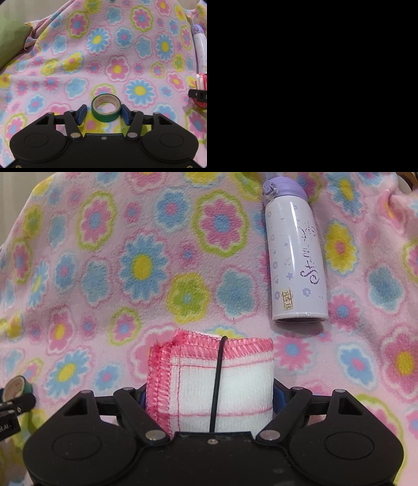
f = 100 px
**Range to the spot at pixel [172, 34]?
(a) 40.9 cm
(b) 9.8 cm
(c) 20.0 cm**
(c)

**Estimate depth: the flowery blanket @ [116, 52].
(a) 15.2 cm
(b) 22.6 cm**
(b)

**Compute the depth of the green tape roll @ [106, 108] in camera coordinates.
(a) 15.6 cm
(b) 22.3 cm
(c) 11.0 cm**
(a)

**Which of these two is further from the camera: the spot at pixel [41, 77], the spot at pixel [62, 52]?
(a) the spot at pixel [62, 52]
(b) the spot at pixel [41, 77]**
(a)

**camera to the spot at pixel [123, 81] distance pls
(a) 21.6 cm
(b) 13.8 cm
(c) 33.6 cm**
(a)

**Camera-to-spot at pixel [150, 14] range?
(a) 4.1 cm
(b) 8.8 cm
(c) 19.1 cm**
(c)

**Answer this for the image: the spot at pixel [37, 20] closer to the camera than the spot at pixel [176, 40]?
(a) Yes
(b) No**
(b)

**Distance, the spot at pixel [41, 77] to the flowery blanket @ [116, 52]?
(a) 32.1 cm
(b) 19.8 cm
(c) 7.5 cm
(d) 12.2 cm**
(b)

